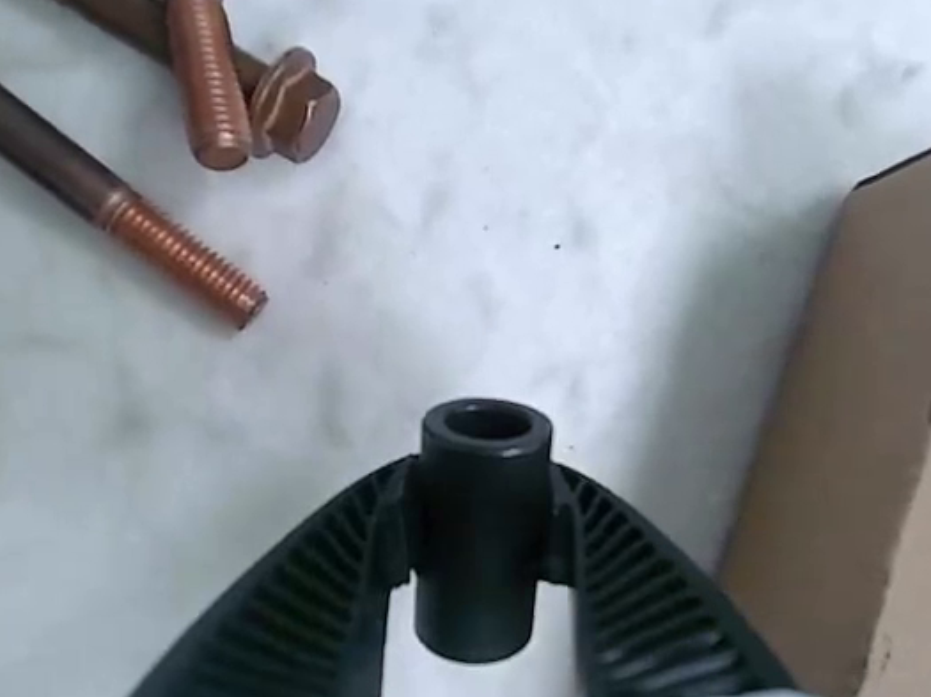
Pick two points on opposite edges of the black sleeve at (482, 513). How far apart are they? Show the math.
Physical size ≈ 4.2 cm
Edges: (482, 399), (482, 662)
Apparent size = 662 − 399 = 263 px
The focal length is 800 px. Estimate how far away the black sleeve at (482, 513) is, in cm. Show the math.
Depth = focal length × physical size / apparent size = 800 × 4.2 / 263 = 12.8 cm
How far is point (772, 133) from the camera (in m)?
0.186
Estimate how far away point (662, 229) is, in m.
0.180
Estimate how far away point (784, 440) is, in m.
0.174
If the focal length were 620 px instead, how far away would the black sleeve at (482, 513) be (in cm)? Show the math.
Depth = focal length × physical size / apparent size = 620 × 4.2 / 263 = 9.9 cm
